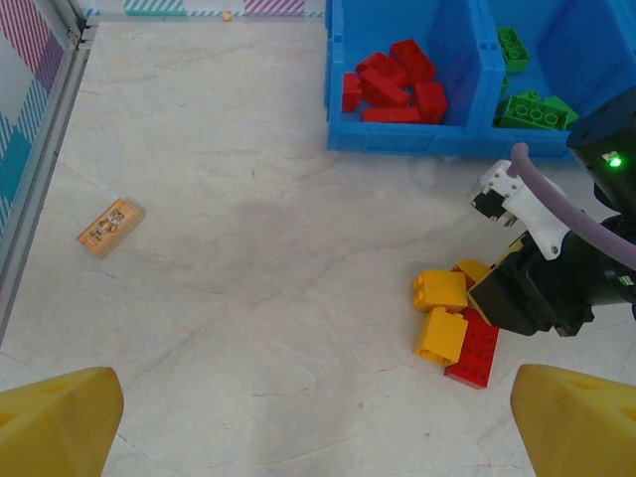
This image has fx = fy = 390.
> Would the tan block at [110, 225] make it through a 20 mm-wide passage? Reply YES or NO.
NO
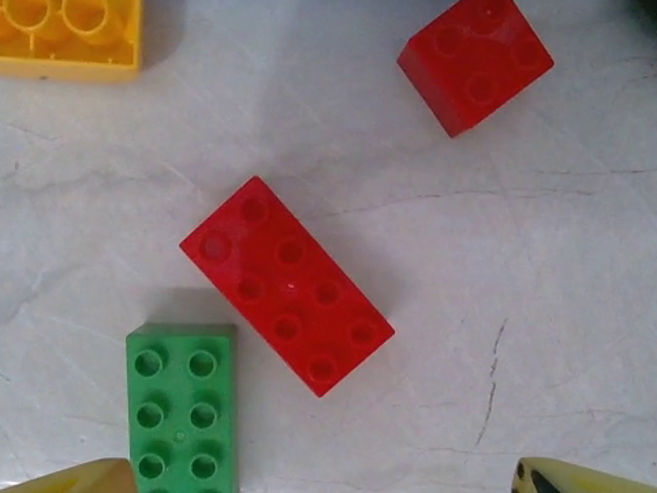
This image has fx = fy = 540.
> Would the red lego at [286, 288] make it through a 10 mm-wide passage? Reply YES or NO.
NO
